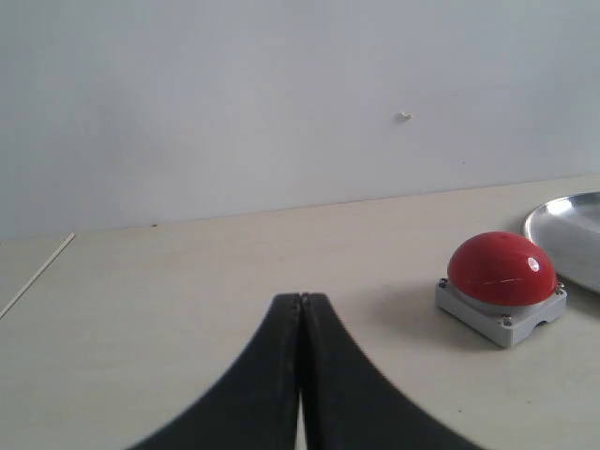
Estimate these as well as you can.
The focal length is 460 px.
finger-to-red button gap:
33.1 cm
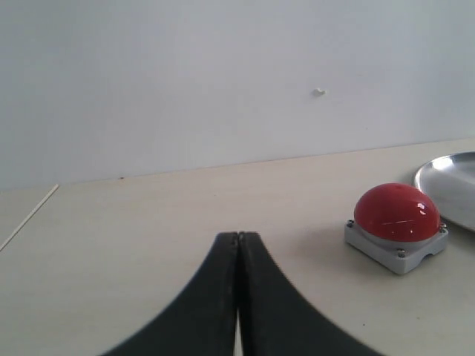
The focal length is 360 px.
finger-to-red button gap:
33.0 cm
